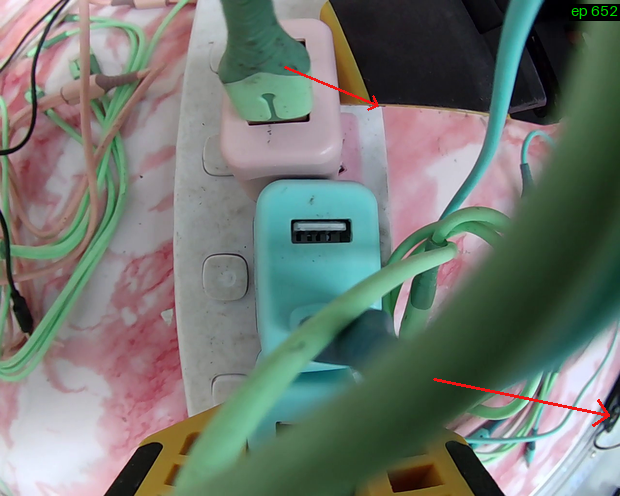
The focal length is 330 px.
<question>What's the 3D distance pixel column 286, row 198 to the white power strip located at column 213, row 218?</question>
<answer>4.8 cm.</answer>
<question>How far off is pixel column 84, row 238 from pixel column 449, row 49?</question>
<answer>15.1 cm.</answer>
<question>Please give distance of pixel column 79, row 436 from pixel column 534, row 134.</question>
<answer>32.9 cm.</answer>
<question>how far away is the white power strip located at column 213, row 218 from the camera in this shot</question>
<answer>10.5 cm.</answer>
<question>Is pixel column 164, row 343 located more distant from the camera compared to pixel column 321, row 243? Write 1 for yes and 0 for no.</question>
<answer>1</answer>
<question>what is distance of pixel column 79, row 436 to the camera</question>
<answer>12.2 cm.</answer>
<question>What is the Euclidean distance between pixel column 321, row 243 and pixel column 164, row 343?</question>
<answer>10.2 cm.</answer>
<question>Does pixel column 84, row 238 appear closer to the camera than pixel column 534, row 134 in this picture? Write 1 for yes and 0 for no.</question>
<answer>1</answer>
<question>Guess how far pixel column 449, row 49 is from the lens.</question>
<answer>5.8 cm.</answer>
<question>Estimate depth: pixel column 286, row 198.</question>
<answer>6.5 cm.</answer>
